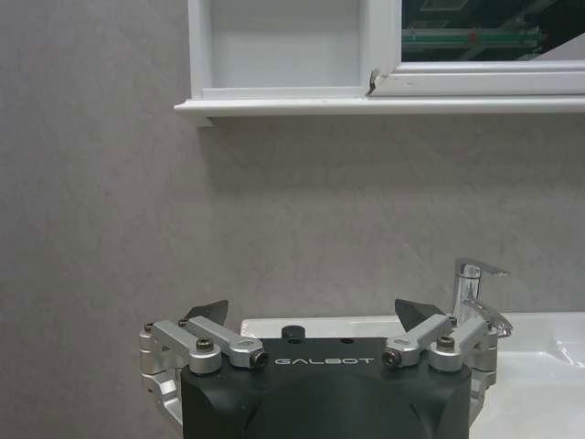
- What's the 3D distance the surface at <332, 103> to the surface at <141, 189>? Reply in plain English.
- About 39.3 cm, straight-line.
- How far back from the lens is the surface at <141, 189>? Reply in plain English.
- 68.3 cm, roughly.
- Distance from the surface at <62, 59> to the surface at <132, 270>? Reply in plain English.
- They're about 41.3 cm apart.
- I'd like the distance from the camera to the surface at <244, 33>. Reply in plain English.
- That's 65.0 cm.
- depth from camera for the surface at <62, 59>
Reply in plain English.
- 66.1 cm from the camera.
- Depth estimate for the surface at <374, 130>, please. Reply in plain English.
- The surface at <374, 130> sits about 66.8 cm away.
